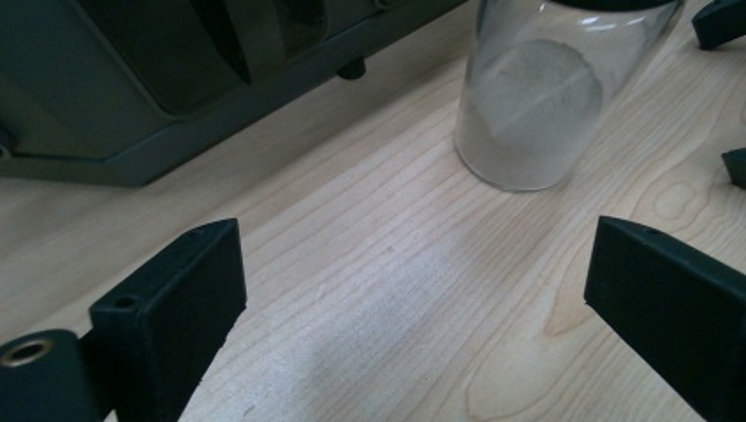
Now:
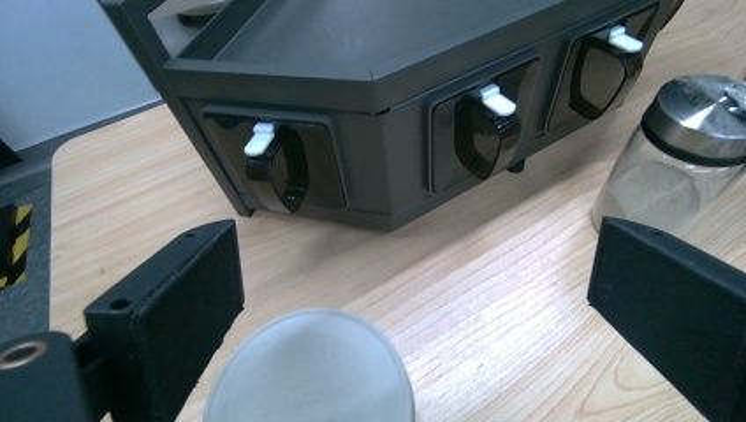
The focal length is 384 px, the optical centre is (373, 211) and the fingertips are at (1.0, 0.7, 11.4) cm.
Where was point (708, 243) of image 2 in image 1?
[614, 165]
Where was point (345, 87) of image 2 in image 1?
out of view
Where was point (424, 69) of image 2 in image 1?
out of view
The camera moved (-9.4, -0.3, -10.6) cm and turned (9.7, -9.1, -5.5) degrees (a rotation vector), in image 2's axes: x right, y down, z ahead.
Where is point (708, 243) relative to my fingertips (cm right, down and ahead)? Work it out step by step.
In image 1: (614, 165)
Lens distortion: small
Corrected for the turn = (614, 165) rotated by (-9.7, 9.1, 5.5) degrees = (710, 258)
Parallax in y = 258 - 243 = 15 px
Pixels from centre = 258 - 211 = 47 px
Depth = (focal length × move down - pixels from centre × move ahead) / parallax = (384 × (-0.3) - 47 × (-10.6)) / 15 = (-115.2 - (-498.2)) / 15 = 383 / 15 = 25.5 cm
Right of the camera ≈ 22.5 cm
Down from the camera ≈ 2.2 cm
From the fingertips = (right, down, depth) - fingertips = (22.5, 2.2, 25.5) - (1.0, 0.7, 11.4) = (21.5, 1.5, 14.1) cm
Would the fingertips close on that exact spot? no
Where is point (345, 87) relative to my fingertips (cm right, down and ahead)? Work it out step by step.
In image 1: out of view, so can't triangulate
Estimated depth ≈ 19.8 cm
Right of the camera = (x - centre x) × depth / focal length = (345 - 373) × 19.8 / 384 = -1.4 cm
Down from the camera = (y - centre y) × depth / focal length = (87 - 211) × 19.8 / 384 = -6.4 cm
From the fingertips = (right, down, depth) - fingertips = (-1.4, -6.4, 19.8) - (1.0, 0.7, 11.4) = (-2.4, -7.1, 8.4) cm
Would the fingertips close on that exact spot? no
